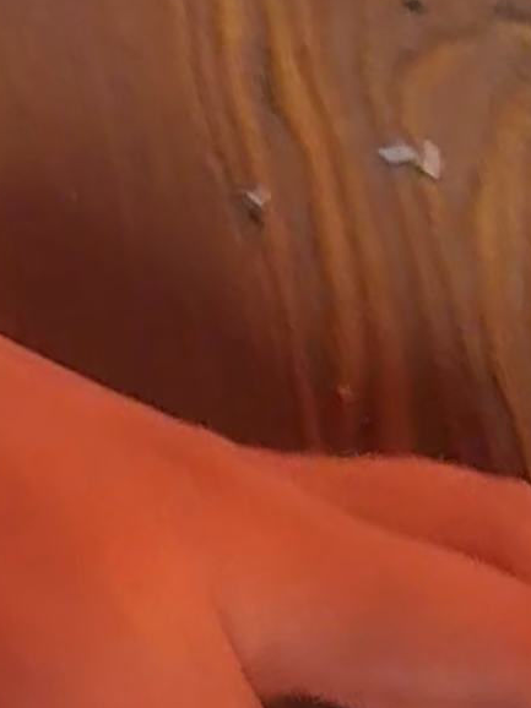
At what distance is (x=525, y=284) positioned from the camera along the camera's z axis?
24.6 cm

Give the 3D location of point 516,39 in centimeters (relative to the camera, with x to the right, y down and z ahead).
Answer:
(7.5, -9.1, 28.8)

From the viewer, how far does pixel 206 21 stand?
12.04 inches

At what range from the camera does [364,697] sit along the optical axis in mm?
98

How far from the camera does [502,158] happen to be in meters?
0.268

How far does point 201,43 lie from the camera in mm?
303

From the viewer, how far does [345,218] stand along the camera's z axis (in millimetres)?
271

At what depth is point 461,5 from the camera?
0.300m

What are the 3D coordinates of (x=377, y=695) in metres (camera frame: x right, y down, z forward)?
(0.012, 0.037, 0.098)

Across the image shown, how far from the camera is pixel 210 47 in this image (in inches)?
11.94

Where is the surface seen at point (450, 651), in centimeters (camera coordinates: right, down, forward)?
(2.0, 3.2, 9.6)

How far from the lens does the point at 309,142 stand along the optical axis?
0.282 m
